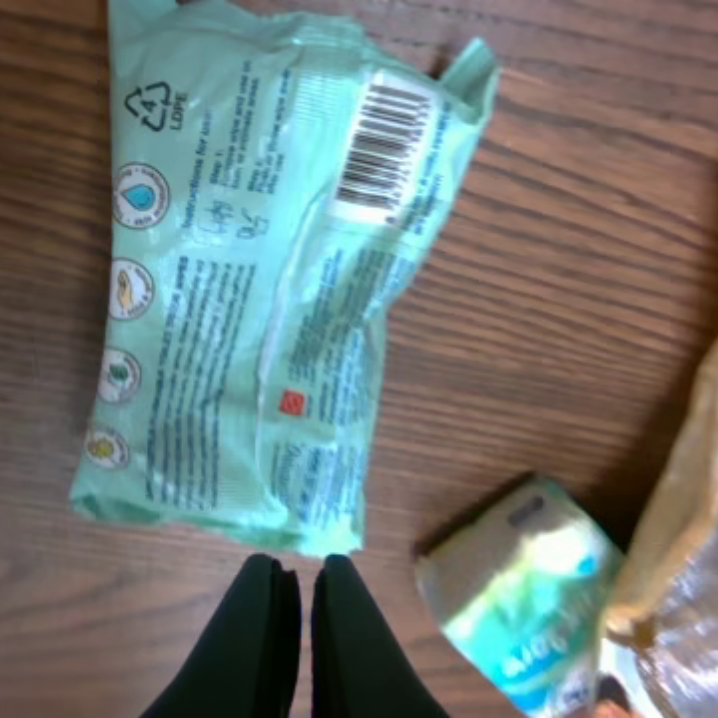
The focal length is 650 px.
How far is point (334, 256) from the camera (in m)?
0.138
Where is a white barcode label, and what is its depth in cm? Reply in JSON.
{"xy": [395, 110], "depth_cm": 12.5}
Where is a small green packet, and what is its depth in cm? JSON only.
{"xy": [515, 577], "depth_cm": 18.2}
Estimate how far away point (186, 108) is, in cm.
12.3
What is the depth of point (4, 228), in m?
0.153
